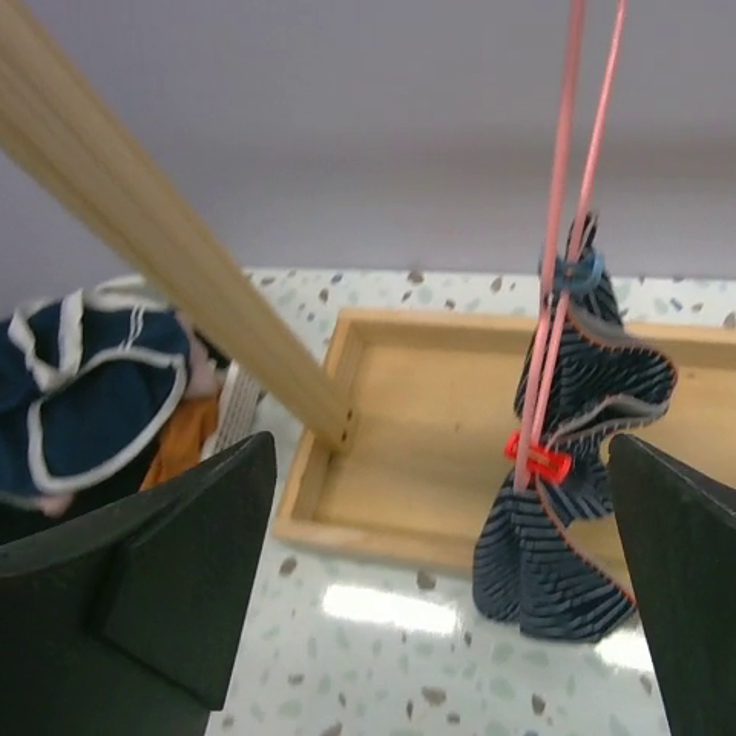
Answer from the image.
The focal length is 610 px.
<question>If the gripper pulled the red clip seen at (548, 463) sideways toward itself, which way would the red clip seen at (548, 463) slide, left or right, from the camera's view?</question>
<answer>Left.</answer>
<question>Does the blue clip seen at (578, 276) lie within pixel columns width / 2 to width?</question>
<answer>Yes.</answer>
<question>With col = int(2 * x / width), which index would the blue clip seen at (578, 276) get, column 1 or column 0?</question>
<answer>Column 1.</answer>
